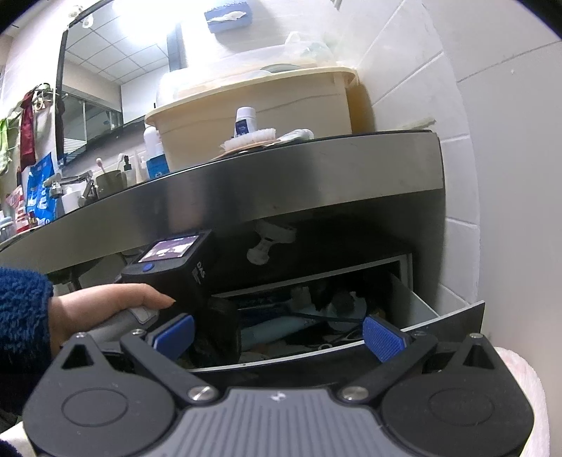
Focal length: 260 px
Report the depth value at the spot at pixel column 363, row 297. approx. 0.44 m
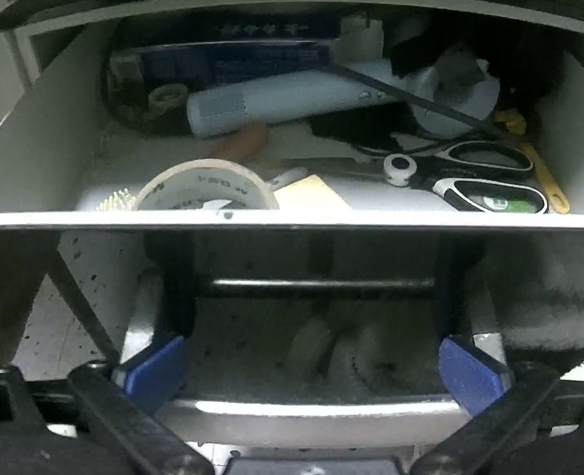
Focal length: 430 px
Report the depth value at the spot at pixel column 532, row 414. approx. 0.07 m
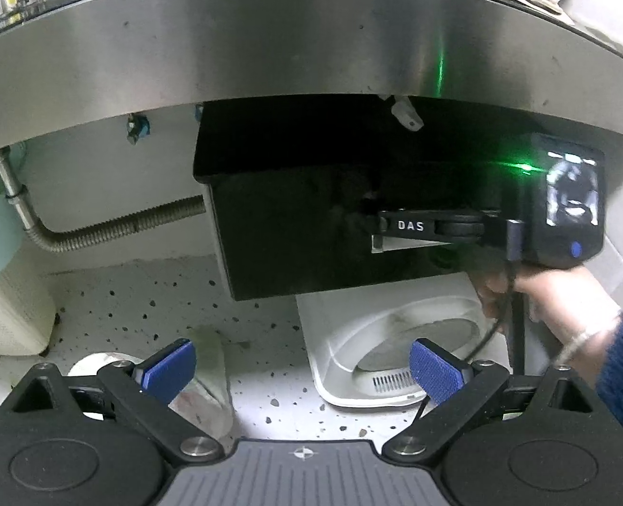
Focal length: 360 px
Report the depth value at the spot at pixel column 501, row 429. approx. 0.06 m
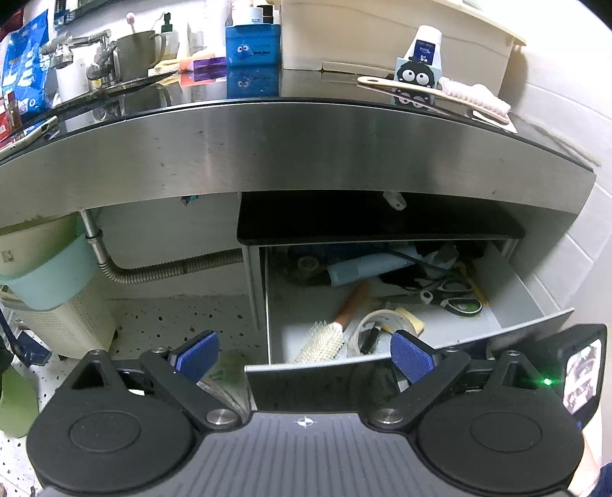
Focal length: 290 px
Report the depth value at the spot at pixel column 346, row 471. approx. 0.04 m
